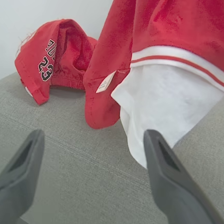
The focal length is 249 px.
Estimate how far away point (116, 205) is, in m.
0.37
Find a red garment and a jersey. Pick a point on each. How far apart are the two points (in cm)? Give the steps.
Red garment: at (55, 56), depth: about 44.1 cm
Jersey: at (173, 26), depth: about 24.4 cm
Gap in the image plane: about 14.9 cm
Depth gap = 44.1 - 24.4 = 19.7 cm
Distance = sqrt(gap in the image plane^2 + depth gap^2) = sqrt(14.9^2 + 19.7^2) = 24.7 cm
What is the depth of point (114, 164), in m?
0.38
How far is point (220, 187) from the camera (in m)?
0.35
